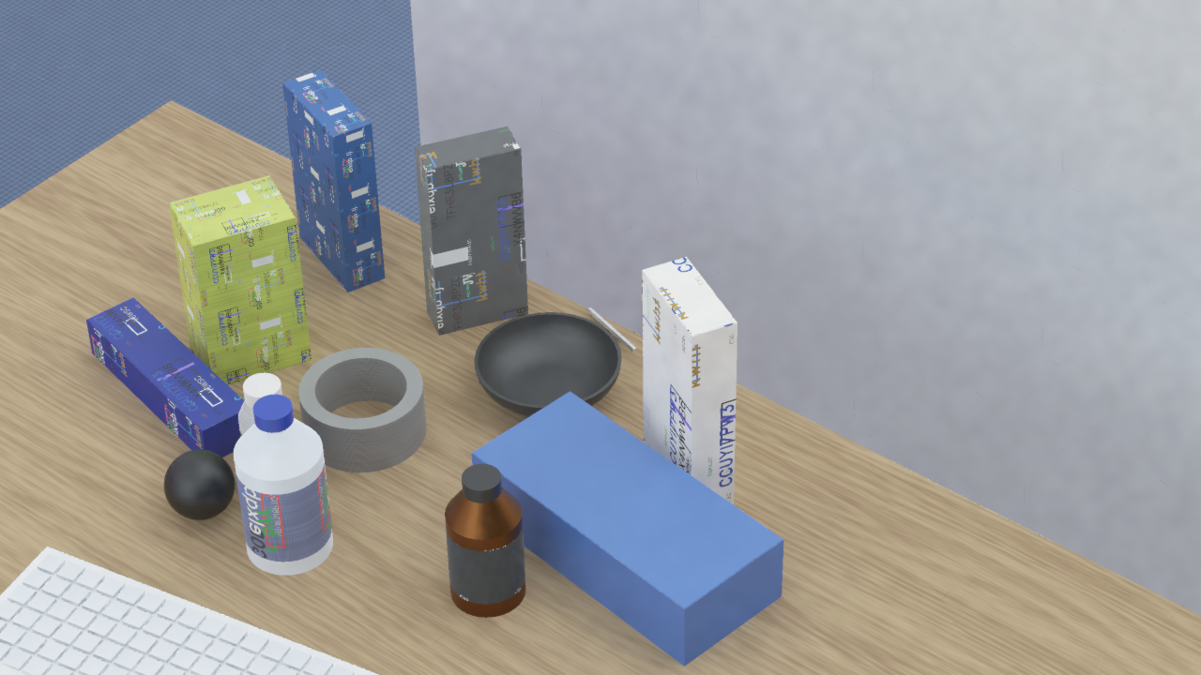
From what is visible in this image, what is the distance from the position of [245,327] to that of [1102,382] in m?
0.809

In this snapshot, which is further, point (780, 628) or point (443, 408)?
point (443, 408)

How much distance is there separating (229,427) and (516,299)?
0.289m

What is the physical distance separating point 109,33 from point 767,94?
5.232 ft

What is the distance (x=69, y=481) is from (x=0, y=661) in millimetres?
215

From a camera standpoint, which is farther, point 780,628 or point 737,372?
point 737,372

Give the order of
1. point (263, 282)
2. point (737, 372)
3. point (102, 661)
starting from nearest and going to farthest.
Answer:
point (102, 661) → point (263, 282) → point (737, 372)

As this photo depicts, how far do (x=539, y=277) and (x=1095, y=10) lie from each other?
88.2 cm

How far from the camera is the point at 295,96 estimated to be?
92.21 inches

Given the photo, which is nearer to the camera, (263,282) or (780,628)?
(780,628)

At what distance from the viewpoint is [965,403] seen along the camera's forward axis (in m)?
2.670

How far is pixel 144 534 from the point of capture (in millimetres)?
2174

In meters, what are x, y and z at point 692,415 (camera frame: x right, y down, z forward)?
(0.072, 0.061, 2.102)

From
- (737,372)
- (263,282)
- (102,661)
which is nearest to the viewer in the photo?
(102,661)

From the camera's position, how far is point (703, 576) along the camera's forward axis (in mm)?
2040

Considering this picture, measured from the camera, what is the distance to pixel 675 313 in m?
2.071

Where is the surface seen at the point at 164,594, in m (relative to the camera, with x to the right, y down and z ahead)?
(-0.338, 0.200, 2.103)

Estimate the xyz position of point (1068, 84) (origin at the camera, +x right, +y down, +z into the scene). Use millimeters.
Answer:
(409, -221, 2369)

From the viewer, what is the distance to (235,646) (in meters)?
2.059

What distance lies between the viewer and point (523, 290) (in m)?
2.359

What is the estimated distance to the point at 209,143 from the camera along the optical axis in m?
2.582

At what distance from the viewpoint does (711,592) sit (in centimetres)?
203.0

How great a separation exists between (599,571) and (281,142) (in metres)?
1.753
